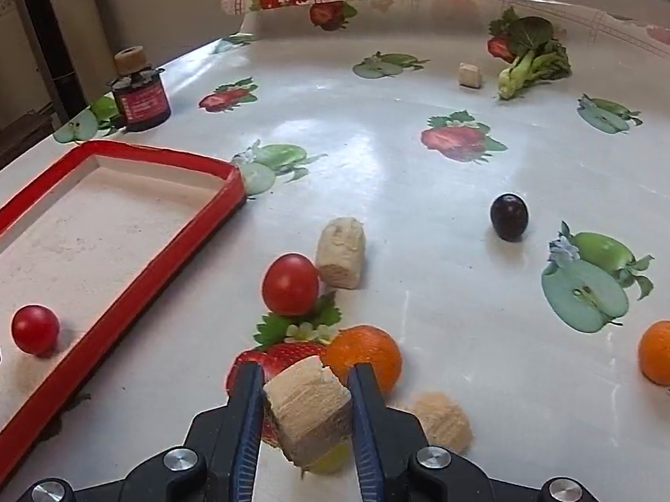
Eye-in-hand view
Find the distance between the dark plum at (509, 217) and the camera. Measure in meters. About 0.255 m from the camera.
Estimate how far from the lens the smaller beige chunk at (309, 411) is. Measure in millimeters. Roughly 106 mm.
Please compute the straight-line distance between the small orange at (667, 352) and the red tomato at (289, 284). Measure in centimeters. About 20.7 cm.
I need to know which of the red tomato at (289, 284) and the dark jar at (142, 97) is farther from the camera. That would be the dark jar.
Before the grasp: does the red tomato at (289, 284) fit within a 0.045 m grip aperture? Yes
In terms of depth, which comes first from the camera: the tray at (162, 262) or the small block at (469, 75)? The tray.
